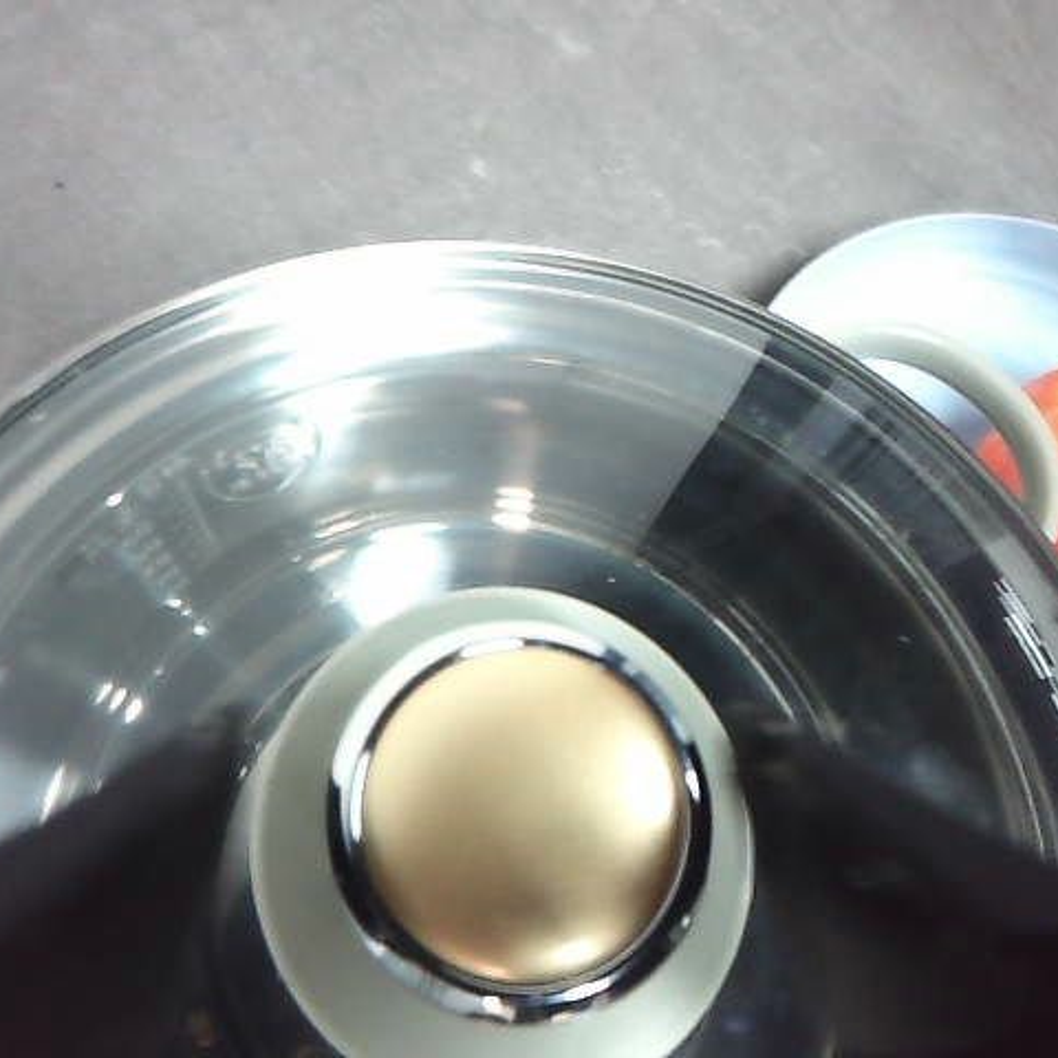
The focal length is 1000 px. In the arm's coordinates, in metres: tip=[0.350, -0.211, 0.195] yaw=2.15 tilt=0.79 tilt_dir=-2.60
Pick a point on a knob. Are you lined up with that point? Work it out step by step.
Knob: pixel (530, 816)
Where the gripper would land, going straight down: (489, 732)
Error right in the image: about 0.004 m
Error up in the image: about -0.014 m
Image right, in the arm's axes = (cos(yaw), sin(yaw)) = (cos(2.15), sin(2.15)) = (-0.547, 0.837)
Image up, in the arm's axes = (-sin(yaw), cos(yaw)) = (-0.837, -0.547)
Move = error right * image right + error up * image up = 0.004 * (-0.547, 0.837) + (-0.014) * (-0.837, -0.547) = (0.010, 0.011) m
Target = tip + move = (0.350, -0.211) + (0.010, 0.011) = (0.360, -0.200) m
Length of the move = sqrt(0.010^2 + 0.011^2) = 0.015 m
Lined up (within 0.02 m)? 0.015 < 0.02, so yes
